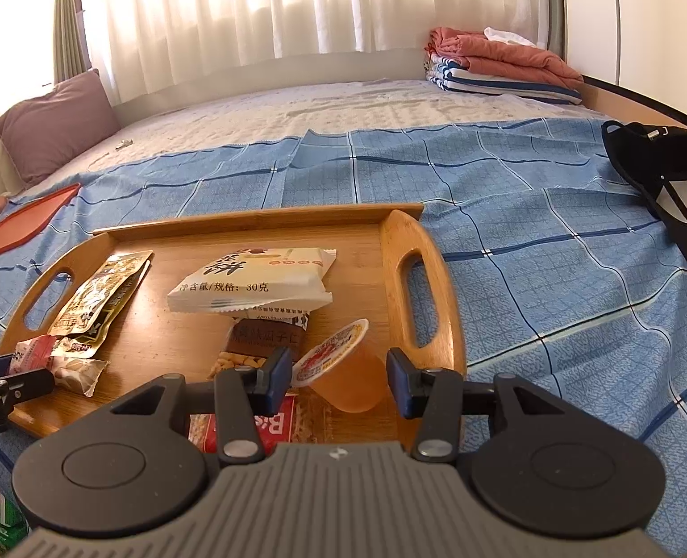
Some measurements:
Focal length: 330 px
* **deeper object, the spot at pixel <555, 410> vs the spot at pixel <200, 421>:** the spot at pixel <200, 421>
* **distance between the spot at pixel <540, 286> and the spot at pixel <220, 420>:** 23.9 centimeters
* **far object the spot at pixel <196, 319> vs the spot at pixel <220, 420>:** the spot at pixel <196, 319>
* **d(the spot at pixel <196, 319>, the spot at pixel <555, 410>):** 22.5 centimeters
